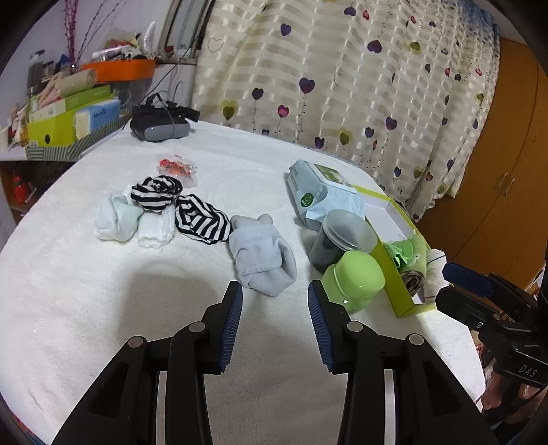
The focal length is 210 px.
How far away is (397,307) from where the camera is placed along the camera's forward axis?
22.9 centimetres

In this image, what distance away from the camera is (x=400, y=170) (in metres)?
0.87

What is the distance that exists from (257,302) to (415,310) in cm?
21.2

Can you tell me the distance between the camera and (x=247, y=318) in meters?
0.18

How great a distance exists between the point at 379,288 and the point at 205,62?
70.7cm

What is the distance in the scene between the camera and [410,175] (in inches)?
35.16

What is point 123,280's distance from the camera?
161 millimetres

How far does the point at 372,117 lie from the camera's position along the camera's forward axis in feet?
2.27

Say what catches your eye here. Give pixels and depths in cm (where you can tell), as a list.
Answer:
- dark tub (342, 240): 21.4 cm
- red wrapper (176, 167): 27.9 cm
- green box (393, 281): 24.4 cm
- wipes pack (321, 195): 28.4 cm
- dark headset (159, 124): 36.4 cm
- cluttered shelf (69, 116)

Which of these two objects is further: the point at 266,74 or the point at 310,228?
the point at 266,74

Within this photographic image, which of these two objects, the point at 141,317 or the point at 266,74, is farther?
the point at 266,74

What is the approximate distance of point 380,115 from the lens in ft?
2.31

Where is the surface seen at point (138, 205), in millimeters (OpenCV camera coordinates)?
(-144, -28, 190)

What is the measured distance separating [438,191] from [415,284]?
3.160 feet

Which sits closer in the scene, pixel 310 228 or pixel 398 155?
pixel 310 228

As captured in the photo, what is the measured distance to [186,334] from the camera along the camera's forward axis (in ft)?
0.23

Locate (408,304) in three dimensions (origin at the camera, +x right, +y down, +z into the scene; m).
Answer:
(0.168, 0.090, 0.213)

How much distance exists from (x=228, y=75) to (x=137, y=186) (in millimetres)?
597
